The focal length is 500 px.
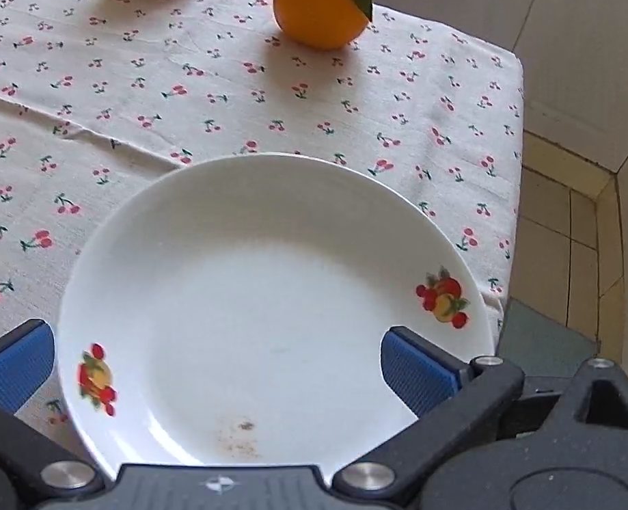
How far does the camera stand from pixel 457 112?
1.262ft

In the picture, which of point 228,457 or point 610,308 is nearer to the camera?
point 228,457

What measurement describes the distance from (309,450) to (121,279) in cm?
11.3

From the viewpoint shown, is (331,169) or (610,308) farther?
(610,308)

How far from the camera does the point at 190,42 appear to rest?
1.227ft

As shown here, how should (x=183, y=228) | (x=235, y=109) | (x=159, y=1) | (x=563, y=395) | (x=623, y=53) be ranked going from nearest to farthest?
(x=563, y=395)
(x=183, y=228)
(x=235, y=109)
(x=159, y=1)
(x=623, y=53)

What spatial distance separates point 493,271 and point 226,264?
16.1cm

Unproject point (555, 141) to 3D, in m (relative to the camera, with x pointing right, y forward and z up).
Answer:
(0.600, 1.126, 0.257)

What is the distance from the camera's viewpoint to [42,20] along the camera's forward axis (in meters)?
0.37

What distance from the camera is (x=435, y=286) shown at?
0.793ft

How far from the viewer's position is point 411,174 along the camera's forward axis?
0.33m

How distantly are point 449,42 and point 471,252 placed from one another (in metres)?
0.24

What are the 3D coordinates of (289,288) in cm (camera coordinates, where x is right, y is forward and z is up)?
(-1.2, 25.9, -1.7)

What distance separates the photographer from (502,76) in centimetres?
43.0

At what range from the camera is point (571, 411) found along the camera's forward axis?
0.247ft

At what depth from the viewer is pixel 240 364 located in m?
0.23

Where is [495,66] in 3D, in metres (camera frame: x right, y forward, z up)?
(0.178, 0.437, 0.170)

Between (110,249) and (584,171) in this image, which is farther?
(584,171)

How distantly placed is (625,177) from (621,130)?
0.11 m

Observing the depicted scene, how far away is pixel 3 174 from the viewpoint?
271 millimetres

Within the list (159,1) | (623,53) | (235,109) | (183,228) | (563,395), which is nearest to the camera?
(563,395)

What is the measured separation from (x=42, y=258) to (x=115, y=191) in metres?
0.06

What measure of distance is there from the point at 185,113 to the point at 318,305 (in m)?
0.17
